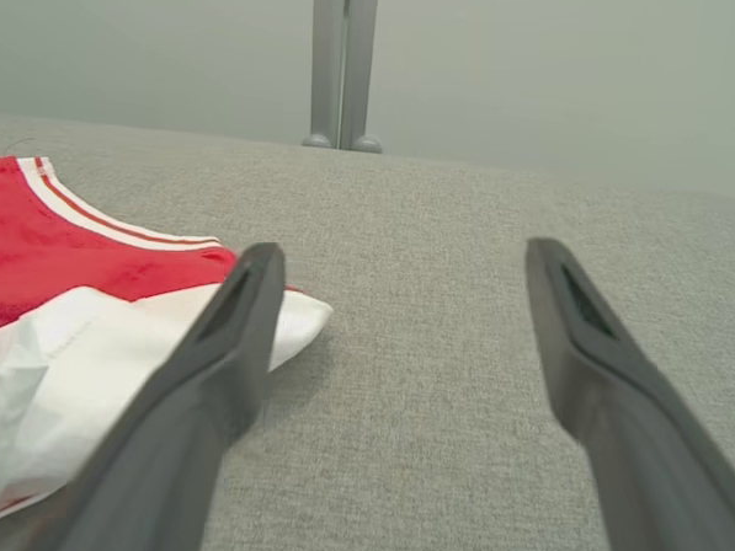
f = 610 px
The distance from the camera to the point at (569, 57) is 0.708 metres.
Seen from the camera, the point at (81, 165) lies at a depth of 0.397 metres.
The range from the camera to the point at (282, 149) is 0.463 metres.
In this image, the depth of the point at (12, 311) is roughly 0.258 metres.
The point at (164, 399) has a depth from the camera of 0.077 metres.
Looking at the point at (481, 186) and the point at (286, 508), the one further back is the point at (481, 186).
The real-world distance between the point at (12, 311) and the point at (481, 186) is approximately 0.301 metres.
